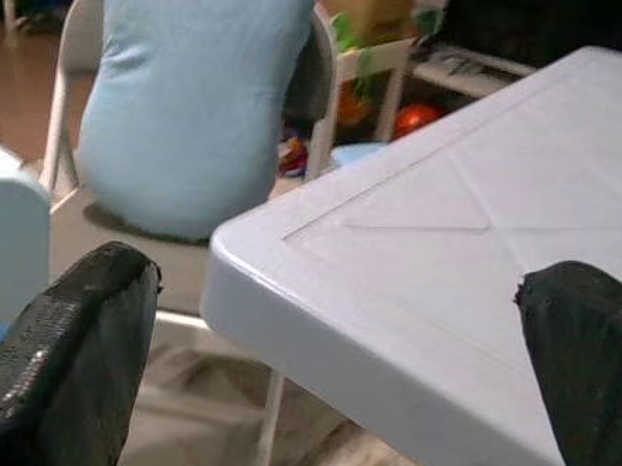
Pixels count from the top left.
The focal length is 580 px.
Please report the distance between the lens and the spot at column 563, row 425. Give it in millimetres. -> 90 mm.
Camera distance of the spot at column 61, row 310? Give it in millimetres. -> Roughly 71 mm.
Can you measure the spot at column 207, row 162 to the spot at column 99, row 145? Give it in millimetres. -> Close to 162 mm.
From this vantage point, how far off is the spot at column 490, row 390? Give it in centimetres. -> 21.2 cm, roughly.
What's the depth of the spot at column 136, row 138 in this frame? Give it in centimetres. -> Estimated at 82.6 cm.
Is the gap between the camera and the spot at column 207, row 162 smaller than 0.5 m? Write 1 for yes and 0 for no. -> 0
